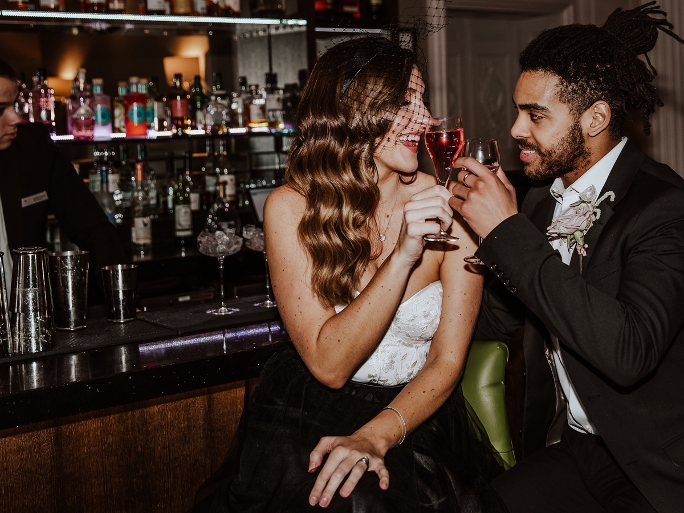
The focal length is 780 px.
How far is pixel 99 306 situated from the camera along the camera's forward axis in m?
2.94

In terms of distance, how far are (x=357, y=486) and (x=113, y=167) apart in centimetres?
280

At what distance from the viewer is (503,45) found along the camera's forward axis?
202 inches

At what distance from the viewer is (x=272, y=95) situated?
4179mm

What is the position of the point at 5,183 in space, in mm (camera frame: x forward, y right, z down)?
(3350, -1411, -305)

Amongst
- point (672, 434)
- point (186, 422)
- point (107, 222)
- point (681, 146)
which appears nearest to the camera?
point (672, 434)

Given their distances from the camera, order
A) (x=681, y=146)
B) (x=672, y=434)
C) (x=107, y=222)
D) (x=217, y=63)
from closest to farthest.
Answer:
(x=672, y=434)
(x=107, y=222)
(x=217, y=63)
(x=681, y=146)

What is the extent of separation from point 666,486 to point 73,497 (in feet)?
4.70

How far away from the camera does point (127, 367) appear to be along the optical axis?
1.98 m

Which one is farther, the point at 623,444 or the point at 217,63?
the point at 217,63

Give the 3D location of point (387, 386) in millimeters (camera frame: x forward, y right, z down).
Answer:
(1921, 113, 320)

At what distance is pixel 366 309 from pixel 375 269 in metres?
0.29

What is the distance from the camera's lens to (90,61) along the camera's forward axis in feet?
13.3

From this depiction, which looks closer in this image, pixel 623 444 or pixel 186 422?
pixel 623 444

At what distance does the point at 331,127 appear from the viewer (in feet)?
6.35

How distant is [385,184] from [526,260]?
61 centimetres

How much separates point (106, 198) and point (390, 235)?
90.5 inches

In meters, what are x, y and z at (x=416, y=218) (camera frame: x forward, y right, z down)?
(1.54, 0.15, -0.07)

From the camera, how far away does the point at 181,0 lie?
3808 millimetres

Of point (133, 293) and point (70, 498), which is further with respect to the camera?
point (133, 293)

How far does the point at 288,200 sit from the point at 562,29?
31.0 inches

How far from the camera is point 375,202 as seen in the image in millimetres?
1994

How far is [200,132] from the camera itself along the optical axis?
155 inches
